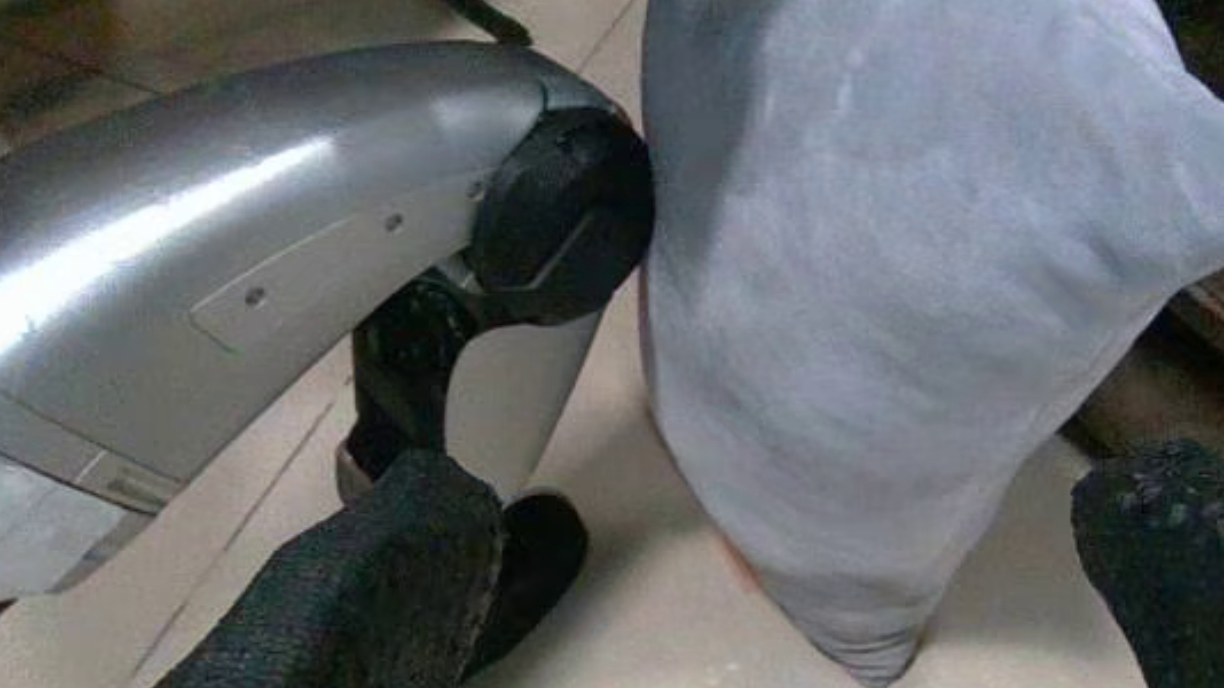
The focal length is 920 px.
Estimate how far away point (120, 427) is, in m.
0.25
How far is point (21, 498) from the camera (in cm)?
23.5
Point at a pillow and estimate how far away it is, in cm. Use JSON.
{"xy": [947, 166], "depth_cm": 23.1}
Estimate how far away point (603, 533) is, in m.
0.61
